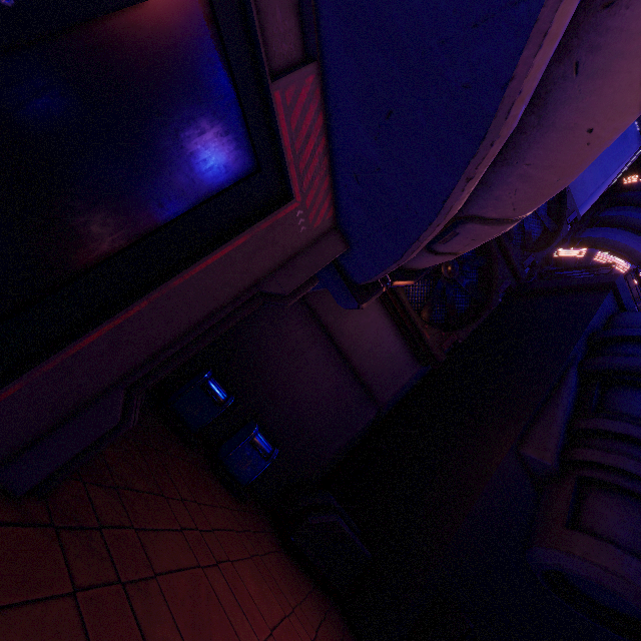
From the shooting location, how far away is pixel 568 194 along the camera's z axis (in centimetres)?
1132

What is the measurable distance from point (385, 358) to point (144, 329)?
26.7 feet

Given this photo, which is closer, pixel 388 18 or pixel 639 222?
pixel 388 18

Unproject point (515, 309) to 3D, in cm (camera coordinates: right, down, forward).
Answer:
(812, -44, 1336)

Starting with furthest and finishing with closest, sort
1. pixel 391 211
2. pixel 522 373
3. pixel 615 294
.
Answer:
pixel 615 294 > pixel 522 373 > pixel 391 211

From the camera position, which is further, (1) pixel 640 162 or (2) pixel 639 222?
(1) pixel 640 162

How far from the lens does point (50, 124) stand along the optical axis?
135 cm

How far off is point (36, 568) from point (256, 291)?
2105 mm

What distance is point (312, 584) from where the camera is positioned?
6844mm

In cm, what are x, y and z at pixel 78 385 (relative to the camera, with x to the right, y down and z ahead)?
(-152, 41, 201)

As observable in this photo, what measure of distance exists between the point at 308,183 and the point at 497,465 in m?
8.79

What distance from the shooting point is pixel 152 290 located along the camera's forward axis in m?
1.98

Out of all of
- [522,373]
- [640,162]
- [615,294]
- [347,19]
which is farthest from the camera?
[640,162]

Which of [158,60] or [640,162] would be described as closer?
[158,60]

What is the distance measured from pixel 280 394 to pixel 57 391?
660 centimetres

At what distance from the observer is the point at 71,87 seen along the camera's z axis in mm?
1325

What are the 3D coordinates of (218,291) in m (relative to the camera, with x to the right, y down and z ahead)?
(-0.75, -0.21, 2.35)

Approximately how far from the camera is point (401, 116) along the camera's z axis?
1.68 meters

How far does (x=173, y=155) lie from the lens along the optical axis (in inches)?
68.2

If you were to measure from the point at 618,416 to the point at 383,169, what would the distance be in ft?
32.5

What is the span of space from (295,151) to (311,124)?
7.5 inches

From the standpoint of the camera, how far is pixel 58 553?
2.00 meters

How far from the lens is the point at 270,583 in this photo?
4.77 meters
